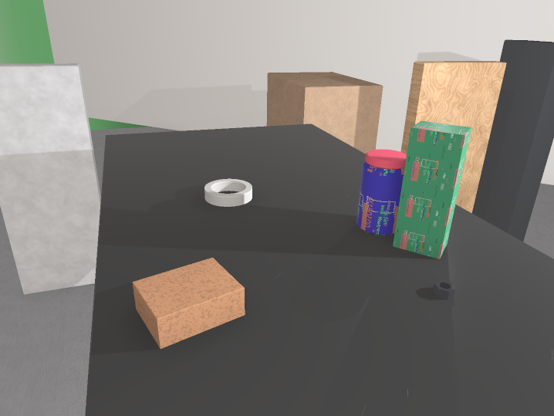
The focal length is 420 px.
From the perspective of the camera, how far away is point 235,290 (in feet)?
1.759

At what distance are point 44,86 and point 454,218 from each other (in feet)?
5.158

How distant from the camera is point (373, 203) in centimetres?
75.1

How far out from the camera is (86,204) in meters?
1.884

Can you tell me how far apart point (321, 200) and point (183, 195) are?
30.2cm

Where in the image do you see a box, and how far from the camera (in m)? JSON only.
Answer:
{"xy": [188, 301], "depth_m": 0.514}

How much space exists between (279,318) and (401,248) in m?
0.285

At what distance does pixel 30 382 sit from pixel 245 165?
1124 millimetres

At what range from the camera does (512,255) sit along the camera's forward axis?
2.359ft

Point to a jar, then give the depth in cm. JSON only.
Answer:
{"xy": [380, 191], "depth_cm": 73.7}

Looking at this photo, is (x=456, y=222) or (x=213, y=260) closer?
(x=213, y=260)

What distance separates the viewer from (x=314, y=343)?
51.5 cm

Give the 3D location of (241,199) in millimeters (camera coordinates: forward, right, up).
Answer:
(886, -73, 18)

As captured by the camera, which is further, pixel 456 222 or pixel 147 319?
pixel 456 222

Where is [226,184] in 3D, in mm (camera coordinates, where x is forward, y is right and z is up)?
(954, -114, 52)

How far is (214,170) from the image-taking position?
1088mm

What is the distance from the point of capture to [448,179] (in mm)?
650

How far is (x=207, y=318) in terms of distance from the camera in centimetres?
52.5

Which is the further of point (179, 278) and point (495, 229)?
point (495, 229)
